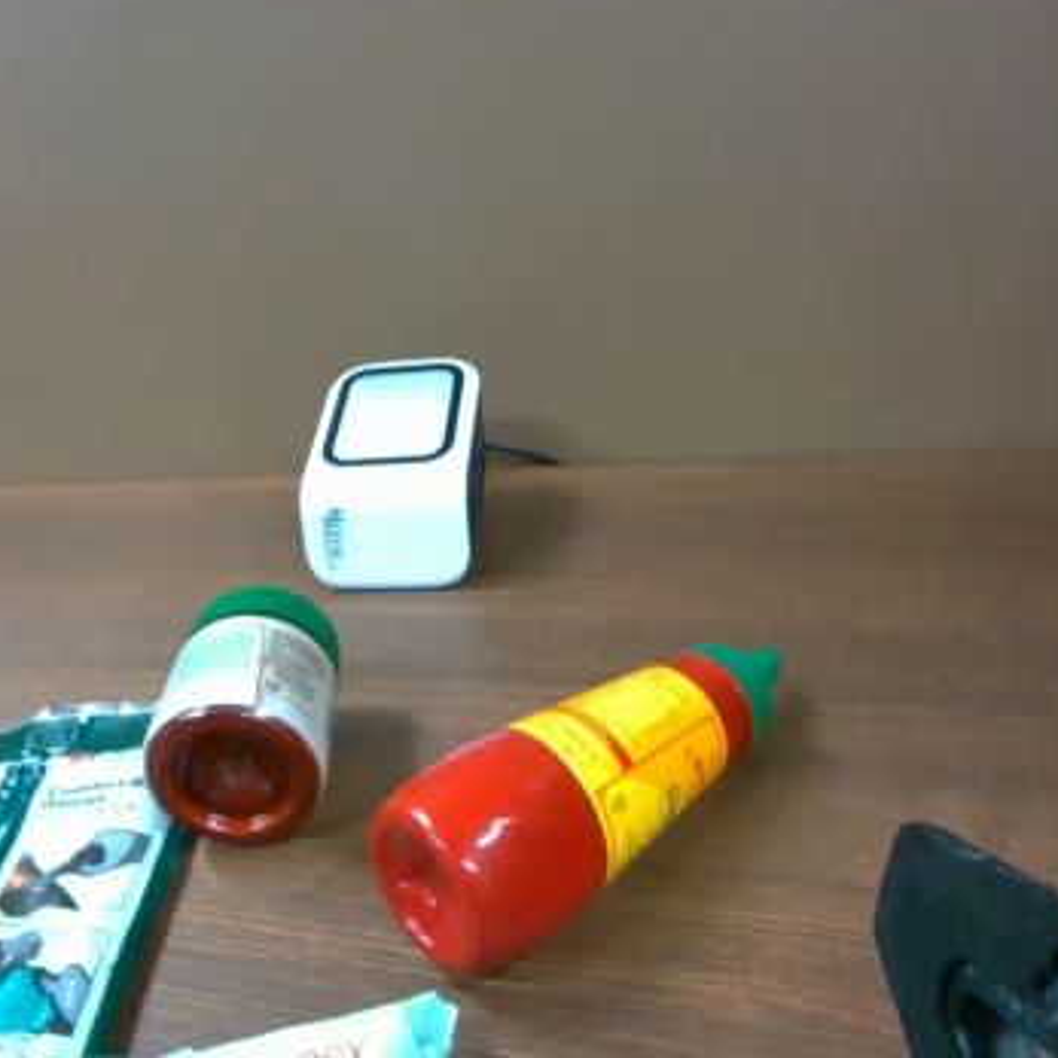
To grasp the bottle seen at (510, 830), what opening width is needed? Answer in millimeters. Number only.
Answer: 49
